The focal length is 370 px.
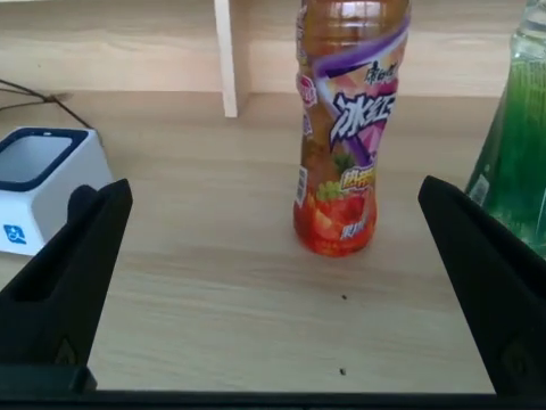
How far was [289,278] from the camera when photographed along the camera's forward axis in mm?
284

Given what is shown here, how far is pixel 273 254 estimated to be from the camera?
305mm

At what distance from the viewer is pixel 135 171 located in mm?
418

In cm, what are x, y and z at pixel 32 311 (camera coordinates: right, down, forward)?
(-4.7, 2.1, 6.9)

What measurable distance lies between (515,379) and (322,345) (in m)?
0.168

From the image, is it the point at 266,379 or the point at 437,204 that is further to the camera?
the point at 266,379

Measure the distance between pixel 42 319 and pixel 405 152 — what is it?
1.355 feet

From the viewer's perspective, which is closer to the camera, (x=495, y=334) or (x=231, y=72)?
(x=495, y=334)

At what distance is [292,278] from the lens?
0.284 meters

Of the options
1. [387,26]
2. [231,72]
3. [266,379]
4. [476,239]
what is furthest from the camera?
[231,72]

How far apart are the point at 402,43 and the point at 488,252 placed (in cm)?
15.4

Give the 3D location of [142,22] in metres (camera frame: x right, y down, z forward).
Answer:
(-0.204, -0.286, 0.569)

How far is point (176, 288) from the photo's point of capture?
28.0cm

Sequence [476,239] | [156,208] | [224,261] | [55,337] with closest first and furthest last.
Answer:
[55,337] < [476,239] < [224,261] < [156,208]

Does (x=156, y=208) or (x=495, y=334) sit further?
(x=156, y=208)

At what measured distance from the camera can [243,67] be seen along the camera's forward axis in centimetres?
54.1

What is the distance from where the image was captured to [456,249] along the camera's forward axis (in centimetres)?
10.2

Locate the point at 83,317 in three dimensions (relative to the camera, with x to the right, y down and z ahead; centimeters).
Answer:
(-4.4, 2.6, 8.3)

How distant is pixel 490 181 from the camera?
26.2 centimetres

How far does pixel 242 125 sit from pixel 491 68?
0.343 meters

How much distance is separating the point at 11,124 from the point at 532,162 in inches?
25.53

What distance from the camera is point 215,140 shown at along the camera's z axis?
0.470 meters

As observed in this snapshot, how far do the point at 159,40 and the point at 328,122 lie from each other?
463 mm
